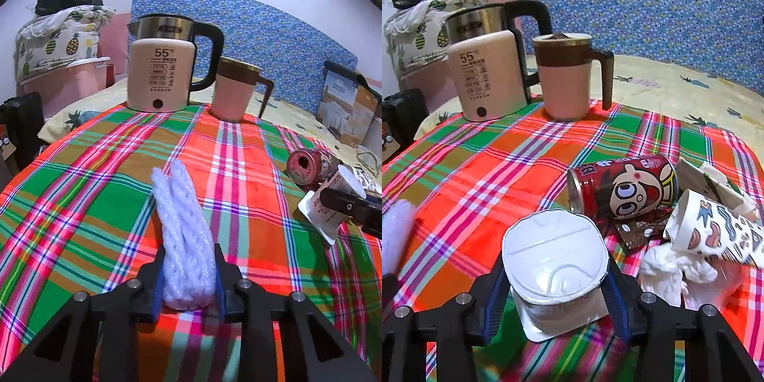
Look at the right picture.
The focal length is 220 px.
Looking at the picture, what's the actual width of the white yogurt cup @ 554,252?
A: 4.3 cm
B: 9.2 cm
Answer: A
Depth of the patterned paper cup @ 723,233 from the viewer?
A: 9.6 cm
B: 24.5 cm
C: 15.3 cm
Answer: A
how far away is the red cartoon drink can @ 624,188 from the camera in this shot
A: 29.6 cm
B: 7.5 cm
C: 14.9 cm
Answer: C
Report the point-to-point distance between the red cartoon drink can @ 624,188 and the patterned paper cup @ 723,233.
A: 7.7 cm
B: 15.0 cm
C: 29.5 cm
Answer: A
